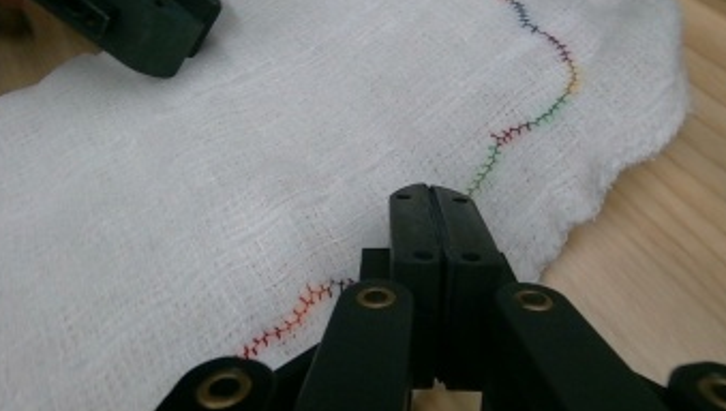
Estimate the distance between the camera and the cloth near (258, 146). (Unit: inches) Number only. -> 4.8
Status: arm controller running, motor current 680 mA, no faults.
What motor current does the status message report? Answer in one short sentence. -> The motor current is 680 mA.
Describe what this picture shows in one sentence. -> A black gripper is held over a white cloth with colourful stitching, which lies on a light wooden surface.
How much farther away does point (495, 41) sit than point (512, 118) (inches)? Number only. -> 0.9
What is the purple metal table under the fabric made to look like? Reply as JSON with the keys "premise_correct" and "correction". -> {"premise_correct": false, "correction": "The surface under the fabric is light brown wood, not purple metal."}
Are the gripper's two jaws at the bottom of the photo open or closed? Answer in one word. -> Closed
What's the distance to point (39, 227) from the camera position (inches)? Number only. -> 4.6
